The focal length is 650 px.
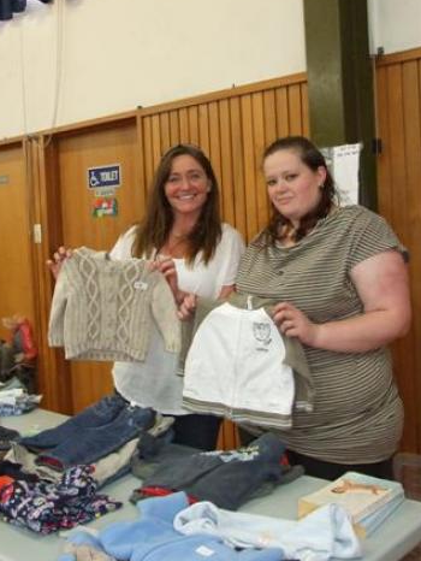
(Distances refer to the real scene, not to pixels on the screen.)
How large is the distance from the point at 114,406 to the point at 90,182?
2447mm

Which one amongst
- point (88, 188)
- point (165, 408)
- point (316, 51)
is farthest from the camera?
point (88, 188)

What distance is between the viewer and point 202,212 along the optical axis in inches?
88.4

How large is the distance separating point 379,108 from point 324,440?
1637mm

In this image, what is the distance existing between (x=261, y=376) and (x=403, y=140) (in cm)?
146

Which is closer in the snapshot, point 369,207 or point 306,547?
point 306,547

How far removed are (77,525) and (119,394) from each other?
27.6 inches

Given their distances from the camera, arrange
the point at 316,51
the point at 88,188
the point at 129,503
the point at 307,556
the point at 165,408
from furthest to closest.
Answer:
the point at 88,188 → the point at 316,51 → the point at 165,408 → the point at 129,503 → the point at 307,556

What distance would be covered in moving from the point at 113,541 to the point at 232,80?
2.60 m

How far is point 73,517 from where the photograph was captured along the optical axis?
1578mm

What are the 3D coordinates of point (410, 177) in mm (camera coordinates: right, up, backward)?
(868, 448, -2833)

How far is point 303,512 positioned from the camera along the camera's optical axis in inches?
60.0

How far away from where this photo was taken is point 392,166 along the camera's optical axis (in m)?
2.88

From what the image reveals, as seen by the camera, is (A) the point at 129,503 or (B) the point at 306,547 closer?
(B) the point at 306,547

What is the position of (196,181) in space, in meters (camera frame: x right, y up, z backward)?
(-0.05, 0.34, -2.22)

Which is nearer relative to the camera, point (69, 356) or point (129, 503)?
point (129, 503)

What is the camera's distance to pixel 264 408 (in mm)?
1897

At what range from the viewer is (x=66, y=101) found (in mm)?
4268

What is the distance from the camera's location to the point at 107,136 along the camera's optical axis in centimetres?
416

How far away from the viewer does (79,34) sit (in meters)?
4.14

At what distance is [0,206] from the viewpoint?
16.3 ft

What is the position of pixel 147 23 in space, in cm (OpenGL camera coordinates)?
(-37, 152, -376)

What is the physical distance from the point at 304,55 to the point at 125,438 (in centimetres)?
202
